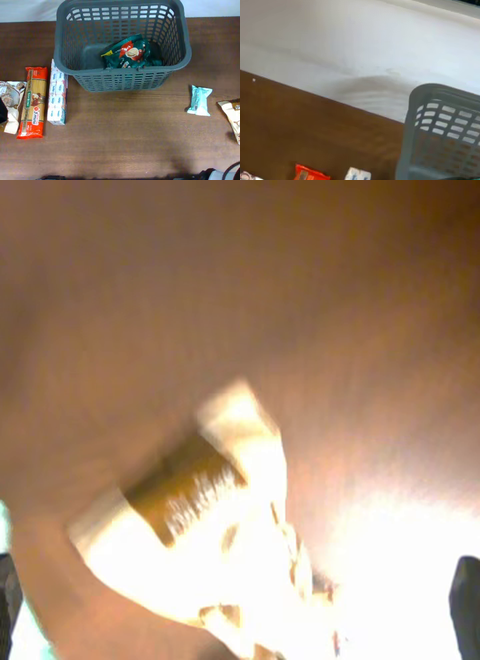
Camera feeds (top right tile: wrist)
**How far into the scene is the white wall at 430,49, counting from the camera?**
Roughly 0.725 m

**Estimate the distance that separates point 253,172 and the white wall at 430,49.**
Roughly 0.521 m

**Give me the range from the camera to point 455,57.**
Roughly 0.719 m

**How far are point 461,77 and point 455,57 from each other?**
Roughly 0.062 m

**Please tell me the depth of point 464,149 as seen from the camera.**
Roughly 0.689 m

